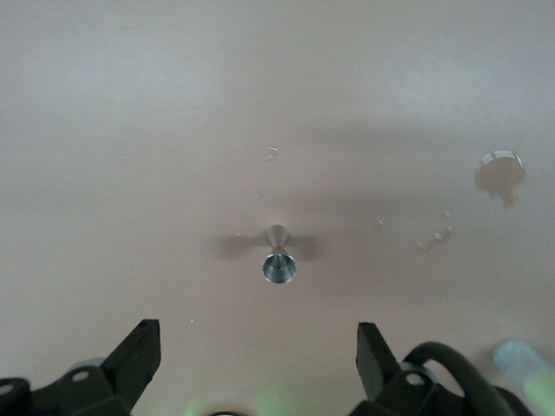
How far is the silver jigger from where the fingertips are in centimetres? Round it.

31 cm

